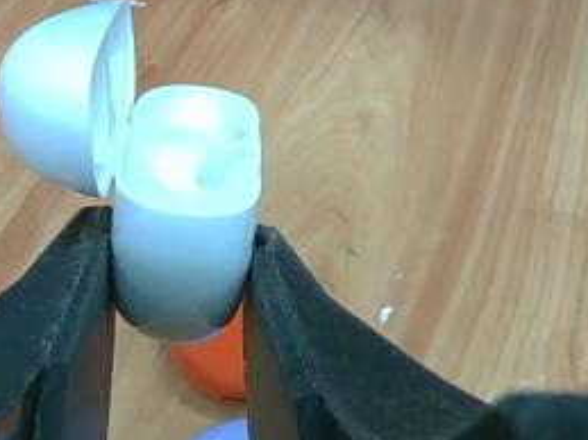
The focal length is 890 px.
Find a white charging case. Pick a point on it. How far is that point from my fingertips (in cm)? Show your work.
Where the fingertips would meet: pixel (179, 236), depth ≈ 14.9 cm
White charging case: pixel (178, 150), depth ≈ 12.4 cm
Ahead = object depth - fingertip depth = 12.4 - 14.9 = -2.5 cm
Right of the fingertips ≈ 0.0 cm
Down from the fingertips ≈ -1.5 cm
Total distance = √(ahead² + right² + down²) = √((-2.5)² + 0.0² + (-1.5)²) = 2.9 cm
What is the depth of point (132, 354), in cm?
28.6
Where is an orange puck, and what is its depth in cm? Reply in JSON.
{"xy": [212, 366], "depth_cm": 26.4}
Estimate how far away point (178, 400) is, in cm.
27.5
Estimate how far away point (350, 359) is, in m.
0.087
